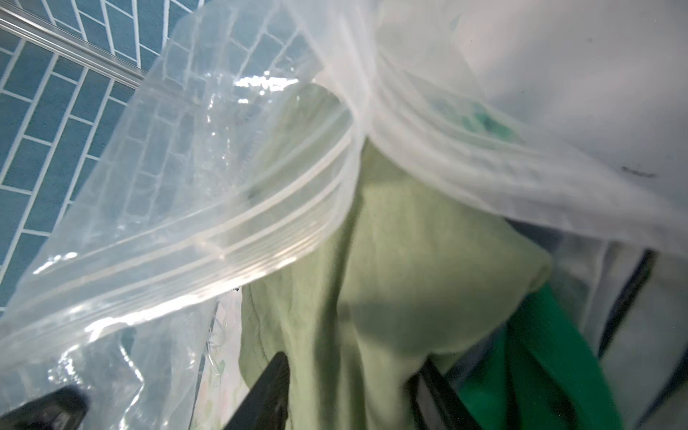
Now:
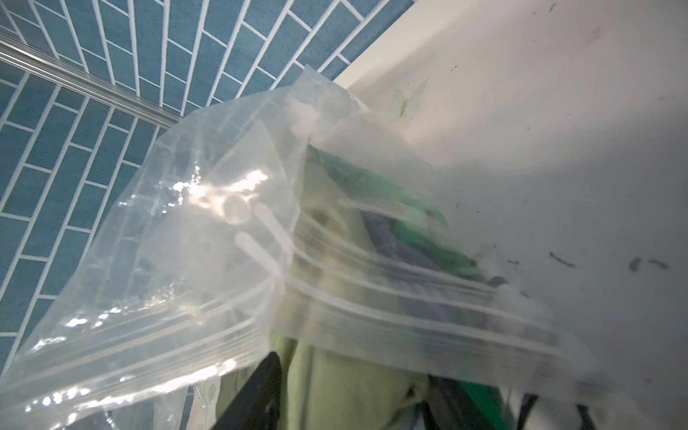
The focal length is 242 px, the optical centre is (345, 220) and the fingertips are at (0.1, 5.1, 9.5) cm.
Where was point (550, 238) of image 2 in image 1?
[622, 151]
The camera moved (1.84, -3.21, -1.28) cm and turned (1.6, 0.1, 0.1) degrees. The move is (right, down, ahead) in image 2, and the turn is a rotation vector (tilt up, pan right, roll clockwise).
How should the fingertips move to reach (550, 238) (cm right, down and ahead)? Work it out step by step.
In image 1: (622, 151)
Lens distortion: small
Without the rotation = (622, 151) rotated by (-1.6, -0.1, -0.1) degrees = (619, 158)
Parallax in y = 158 - 238 = -80 px
Pixels from centre = 158 - 220 = -62 px
Depth = (focal length * move down - pixels from centre * move ahead) / parallax = (242 * (-3.21) - (-62) * (-1.28)) / (-80) = (-776.82 - 79.36) / (-80) = -856.18 / (-80) = 10.7 cm
Right of the camera = (x - centre x) * depth / focal length = (550 - 345) * 10.7 / 242 = 9.1 cm
Down from the camera = (y - centre y) * depth / focal length = (238 - 220) * 10.7 / 242 = 0.8 cm
Offset = (right, down, depth) - fingertips = (9.1, 0.8, 10.7) - (0.1, 5.1, 9.5) = (9.0, -4.3, 1.2) cm
Would closing now pinch that exact spot? no
